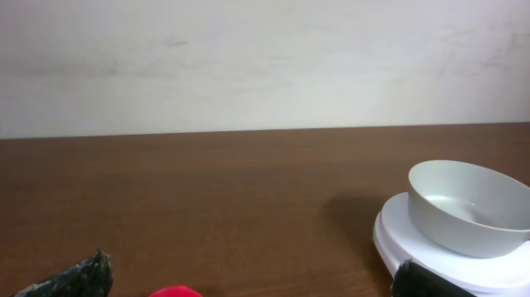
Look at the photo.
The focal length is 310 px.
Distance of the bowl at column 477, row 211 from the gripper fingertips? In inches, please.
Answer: Approximately 14 in.
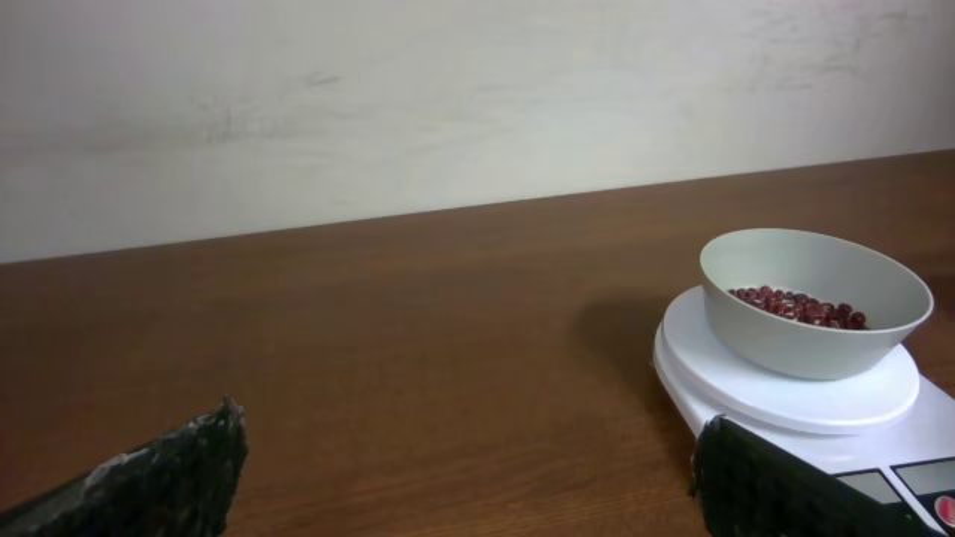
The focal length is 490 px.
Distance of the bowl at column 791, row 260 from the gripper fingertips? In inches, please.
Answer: Approximately 13 in.
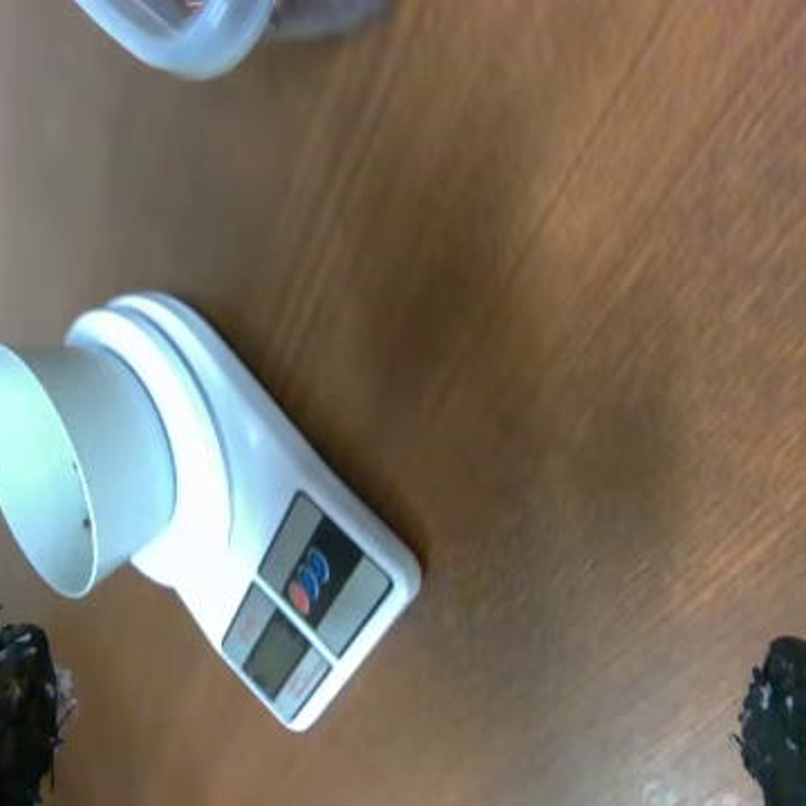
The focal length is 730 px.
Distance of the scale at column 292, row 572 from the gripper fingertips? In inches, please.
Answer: Approximately 10 in.
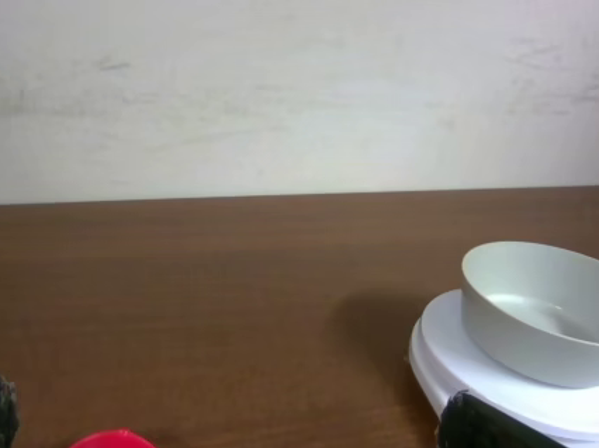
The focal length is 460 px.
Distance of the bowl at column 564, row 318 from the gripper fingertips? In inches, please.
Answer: Approximately 14 in.
